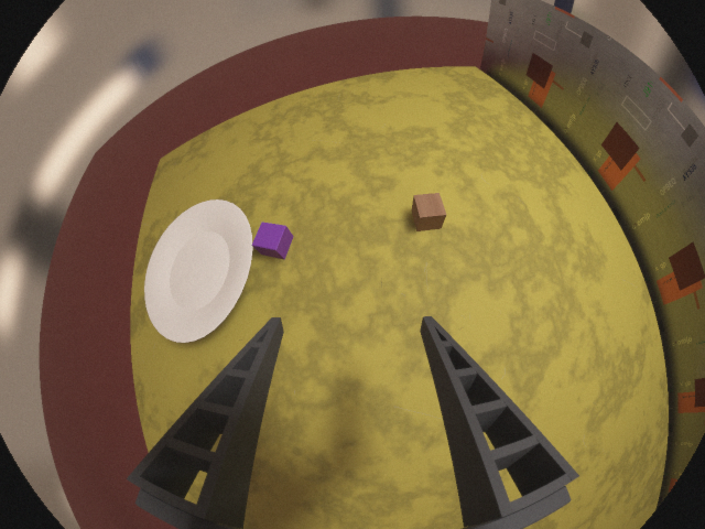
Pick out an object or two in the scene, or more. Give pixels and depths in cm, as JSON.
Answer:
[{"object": "plate", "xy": [198, 270], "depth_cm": 25.4}, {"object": "block", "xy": [427, 212], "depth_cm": 21.8}]

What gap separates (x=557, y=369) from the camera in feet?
0.55

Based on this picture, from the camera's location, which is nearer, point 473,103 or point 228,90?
point 473,103

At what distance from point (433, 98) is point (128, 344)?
1.82 meters

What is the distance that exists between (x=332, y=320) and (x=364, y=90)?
38.9cm

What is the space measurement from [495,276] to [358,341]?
0.15 meters

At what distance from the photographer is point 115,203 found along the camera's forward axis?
1.55m

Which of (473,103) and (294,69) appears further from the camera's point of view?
(294,69)

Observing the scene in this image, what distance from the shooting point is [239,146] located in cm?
33.9

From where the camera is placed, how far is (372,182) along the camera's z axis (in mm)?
272

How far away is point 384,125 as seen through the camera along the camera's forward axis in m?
0.31

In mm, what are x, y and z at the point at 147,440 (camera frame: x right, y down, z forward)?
(-276, 236, 179)

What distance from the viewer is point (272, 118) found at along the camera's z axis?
357mm

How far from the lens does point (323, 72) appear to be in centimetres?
173.1

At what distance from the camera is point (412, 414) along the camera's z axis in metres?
0.18

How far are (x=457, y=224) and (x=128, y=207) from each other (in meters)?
2.46

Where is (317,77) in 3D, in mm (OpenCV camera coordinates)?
(-307, -1650, 1692)

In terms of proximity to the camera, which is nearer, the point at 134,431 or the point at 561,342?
the point at 561,342
